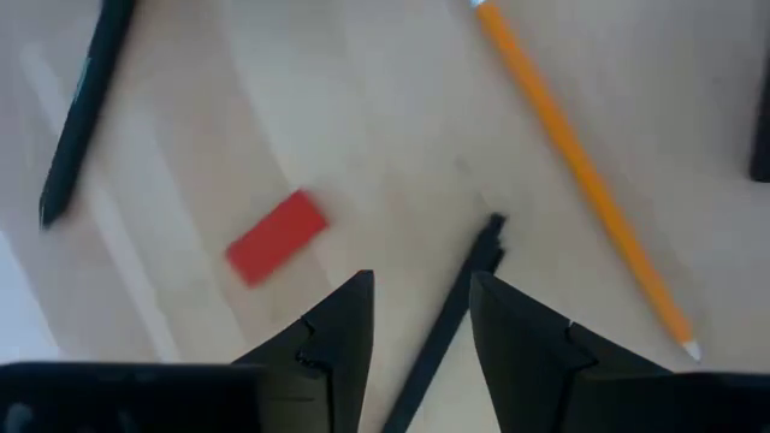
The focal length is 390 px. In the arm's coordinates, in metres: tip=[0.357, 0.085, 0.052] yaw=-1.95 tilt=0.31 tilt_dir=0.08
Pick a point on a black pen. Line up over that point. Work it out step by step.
Black pen: pixel (448, 315)
Spot straight below the gripper: (432, 256)
Error right in the image ≈ 0.008 m
Error up in the image ≈ -0.025 m
Image right, in the arm's axes = (cos(yaw), sin(yaw)) = (cos(-1.95), sin(-1.95)) = (-0.370, -0.929)
Image up, in the arm's axes = (-sin(yaw), cos(yaw)) = (0.929, -0.370)
Move = error right × image right + error up × image up = 0.008 × (-0.370, -0.929) + (-0.025) × (0.929, -0.370) = (-0.026, 0.002) m
Target = tip + move = (0.357, 0.085) + (-0.026, 0.002) = (0.331, 0.087) m
Distance to move = √((-0.026)² + 0.002²) = 0.026 m
Lined up already (within 0.02 m)? 0.026 ≥ 0.02, so no
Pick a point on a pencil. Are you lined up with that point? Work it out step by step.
Pencil: pixel (581, 172)
Spot straight below the gripper: (432, 256)
Error right in the image ≈ 0.059 m
Error up in the image ≈ 0.035 m
Image right, in the arm's axes = (cos(yaw), sin(yaw)) = (cos(-1.95), sin(-1.95)) = (-0.370, -0.929)
Image up, in the arm's axes = (-sin(yaw), cos(yaw)) = (0.929, -0.370)
Move = error right × image right + error up × image up = 0.059 × (-0.370, -0.929) + 0.035 × (0.929, -0.370) = (0.011, -0.068) m
Target = tip + move = (0.357, 0.085) + (0.011, -0.068) = (0.368, 0.017) m
Distance to move = √(0.011² + (-0.068)²) = 0.069 m
Lined up (within 0.02 m)? 0.069 ≥ 0.02, so no
